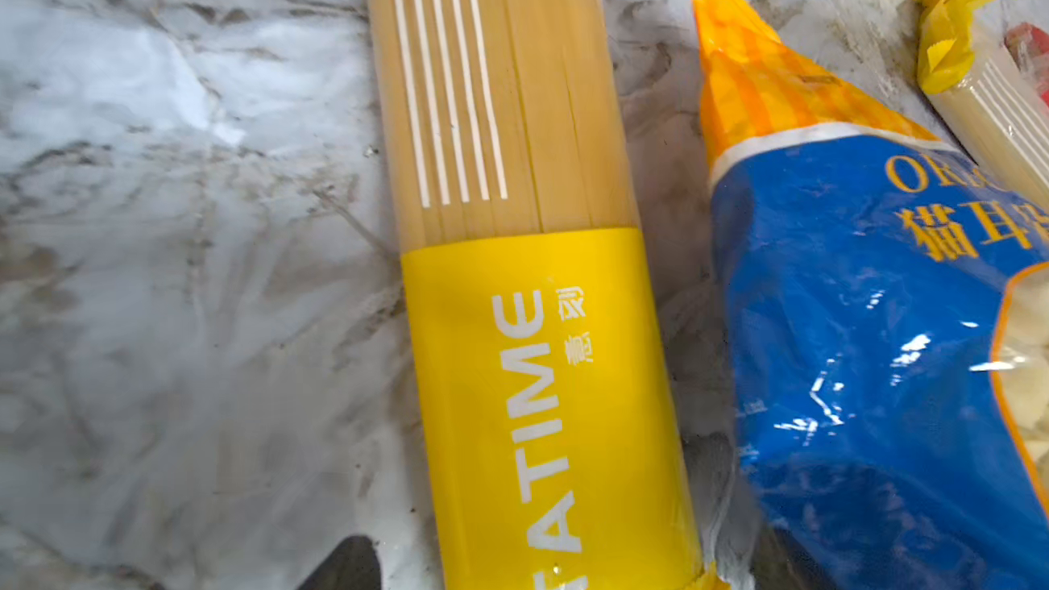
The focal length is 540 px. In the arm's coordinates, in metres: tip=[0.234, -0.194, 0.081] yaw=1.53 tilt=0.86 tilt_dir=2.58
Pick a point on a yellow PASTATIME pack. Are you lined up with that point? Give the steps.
Yellow PASTATIME pack: at (517, 170)
Where the gripper would land if it went straight down: (450, 517)
Error right in the image ~ 0.013 m
Error up in the image ~ 0.092 m
Image right, in the arm's axes = (cos(yaw), sin(yaw)) = (cos(1.53), sin(1.53)) = (0.041, 0.999)
Image up, in the arm's axes = (-sin(yaw), cos(yaw)) = (-0.999, 0.041)
Move = error right * image right + error up * image up = 0.013 * (0.041, 0.999) + 0.092 * (-0.999, 0.041) = (-0.091, 0.017) m
New position = tip + move = (0.234, -0.194) + (-0.091, 0.017) = (0.143, -0.177) m
Distance to move = sqrt((-0.091)**2 + 0.017**2) = 0.093 m
Lined up (within 0.02 m)? 0.093 >= 0.02, so no
